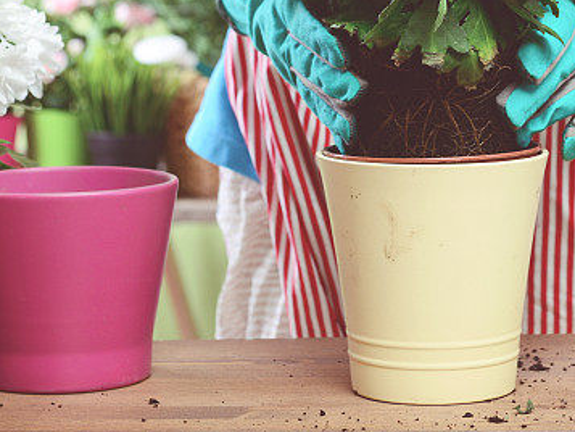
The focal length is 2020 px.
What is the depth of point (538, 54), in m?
1.300
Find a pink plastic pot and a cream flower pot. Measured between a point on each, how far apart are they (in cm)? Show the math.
Pink plastic pot: at (62, 273), depth ≈ 130.4 cm
Cream flower pot: at (434, 270), depth ≈ 127.3 cm
Offset in the image plane ≈ 24.0 cm
Depth offset = 130.4 − 127.3 = 3.1 cm
Distance = √(offset in the image plane² + depth offset²) = √(24.0² + 3.1²) = 24.2 cm
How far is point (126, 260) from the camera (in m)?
1.318
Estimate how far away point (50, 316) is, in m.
1.310
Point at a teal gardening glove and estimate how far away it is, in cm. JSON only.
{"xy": [287, 31], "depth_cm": 141.4}
